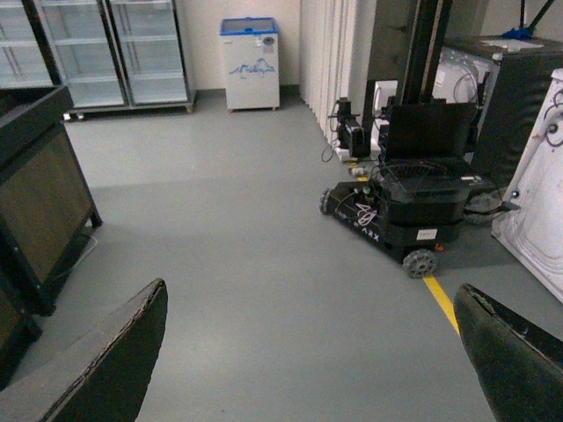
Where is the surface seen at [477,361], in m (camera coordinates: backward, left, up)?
(-0.090, -0.051, -0.038)

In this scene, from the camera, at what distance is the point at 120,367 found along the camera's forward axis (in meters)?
0.076

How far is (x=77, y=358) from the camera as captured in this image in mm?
68

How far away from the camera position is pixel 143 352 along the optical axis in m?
0.085

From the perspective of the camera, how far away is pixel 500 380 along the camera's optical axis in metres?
0.082

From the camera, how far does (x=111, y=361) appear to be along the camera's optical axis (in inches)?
2.85

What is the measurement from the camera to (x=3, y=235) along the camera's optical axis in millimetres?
993

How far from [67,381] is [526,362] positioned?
92 millimetres

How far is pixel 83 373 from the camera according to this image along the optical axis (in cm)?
6.5

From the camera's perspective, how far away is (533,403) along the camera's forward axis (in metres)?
0.073

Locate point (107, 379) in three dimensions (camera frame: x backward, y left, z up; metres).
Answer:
(-0.072, 0.036, -0.034)

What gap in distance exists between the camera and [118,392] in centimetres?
7.6

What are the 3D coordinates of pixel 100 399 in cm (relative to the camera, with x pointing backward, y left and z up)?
(-7.0, 3.7, -3.7)

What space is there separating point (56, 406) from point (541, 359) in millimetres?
92
